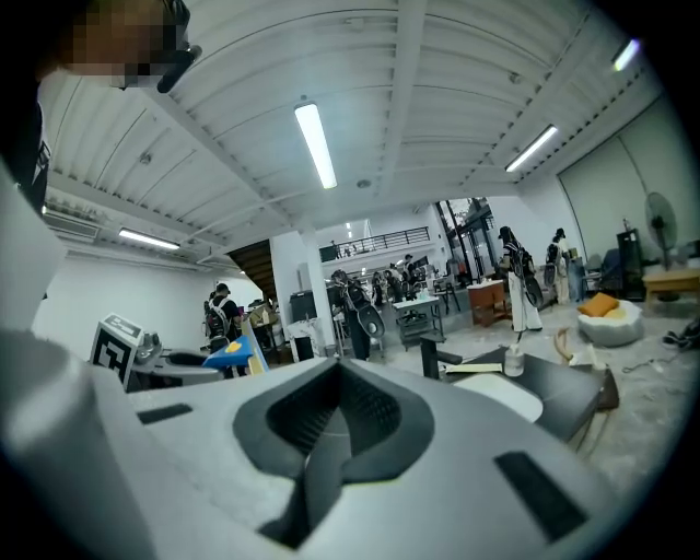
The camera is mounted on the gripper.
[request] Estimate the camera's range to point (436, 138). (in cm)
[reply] Its depth is about 162.4 centimetres.
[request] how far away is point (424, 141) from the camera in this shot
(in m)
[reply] I'd say 1.691 metres.
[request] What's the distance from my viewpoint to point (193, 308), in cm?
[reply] The camera is 338.8 centimetres from point (193, 308).
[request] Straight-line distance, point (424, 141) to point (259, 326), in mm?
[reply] Straight line: 4072 millimetres.
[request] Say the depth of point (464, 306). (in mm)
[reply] Close to 3002 millimetres.
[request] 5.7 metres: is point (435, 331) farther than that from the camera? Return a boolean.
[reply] false
